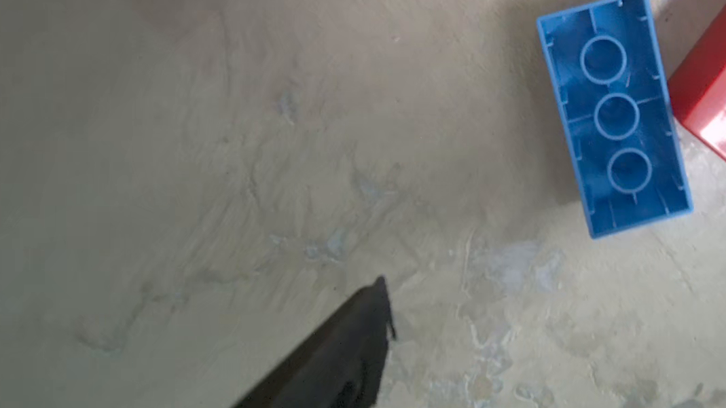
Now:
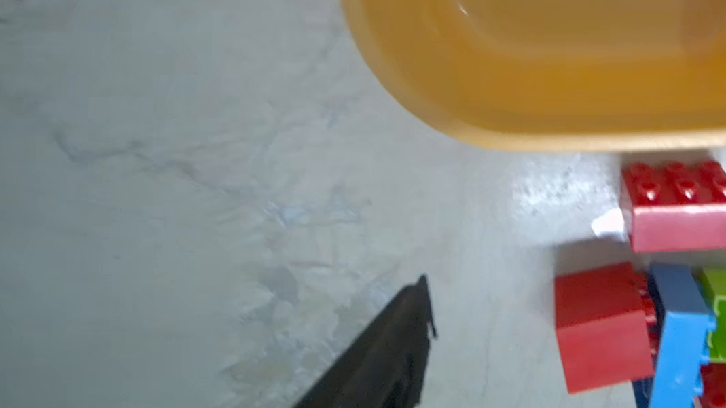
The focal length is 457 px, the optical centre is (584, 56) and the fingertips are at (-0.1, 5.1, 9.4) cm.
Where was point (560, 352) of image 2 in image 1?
[725, 160]
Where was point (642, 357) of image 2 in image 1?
out of view
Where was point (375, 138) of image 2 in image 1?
[347, 90]
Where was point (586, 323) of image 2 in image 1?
[719, 89]
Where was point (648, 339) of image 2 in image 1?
out of view
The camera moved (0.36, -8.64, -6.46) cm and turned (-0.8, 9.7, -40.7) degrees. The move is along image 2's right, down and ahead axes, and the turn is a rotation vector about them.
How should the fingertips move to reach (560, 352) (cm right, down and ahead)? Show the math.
In image 1: (725, 160)
Lens distortion: small, but non-square pixels can throw off triangulation
Estimated depth ≈ 19.4 cm
Right of the camera ≈ -1.0 cm
Down from the camera ≈ 11.8 cm
From the fingertips = (right, down, depth) − fingertips = (-1.0, 11.8, 19.4) − (-0.1, 5.1, 9.4) = (-0.9, 6.7, 10.0) cm
Between the fingers? no
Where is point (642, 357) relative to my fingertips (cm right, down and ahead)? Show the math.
In image 1: out of view, so can't triangulate
Estimated depth ≈ 19.8 cm
Right of the camera ≈ 2.5 cm
Down from the camera ≈ 12.2 cm
From the fingertips = (right, down, depth) − fingertips = (2.5, 12.2, 19.8) − (-0.1, 5.1, 9.4) = (2.6, 7.1, 10.4) cm
Between the fingers? no
